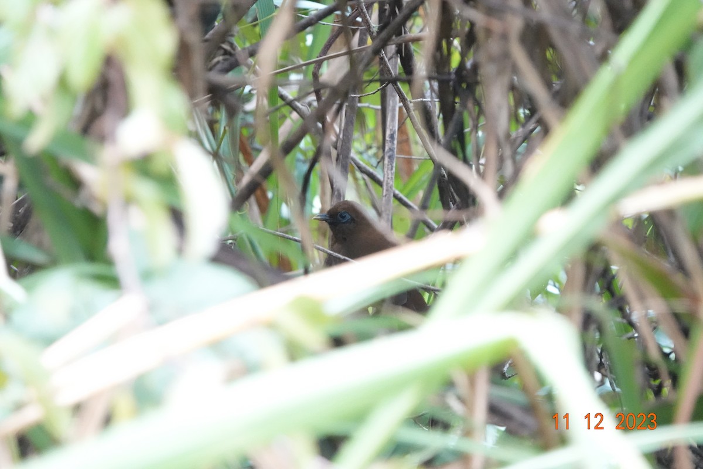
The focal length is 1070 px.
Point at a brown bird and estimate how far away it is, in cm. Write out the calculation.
Pixel: (362, 243)
Edge pixels: (331, 207), (424, 310)
Size in the image = sqrt((424 - 331)^2 + (310 - 207)^2) = 139 px
Physical size: about 10.5 cm
Distance = focal length * physical size / size in the image = 1070 * 10.5 / 139 = 80.8 cm
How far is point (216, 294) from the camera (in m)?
0.399
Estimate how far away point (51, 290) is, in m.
0.393
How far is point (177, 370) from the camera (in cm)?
38.9
